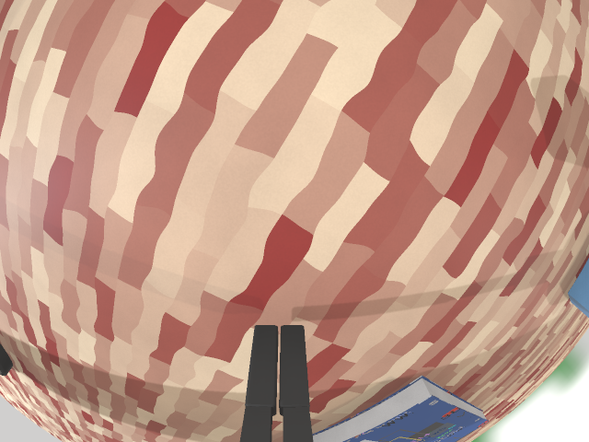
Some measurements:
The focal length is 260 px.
> How far in front of the end effector tip, along its axis, is the spot at pixel (135, 312)?
Roughly 0.7 cm.
> What is the distance that the fingertips are from the spot at pixel (331, 37)?
roughly 11.0 cm
> How should I move, left or right, to get my gripper in line with the spot at pixel (135, 312)?
Going by the photo, left.
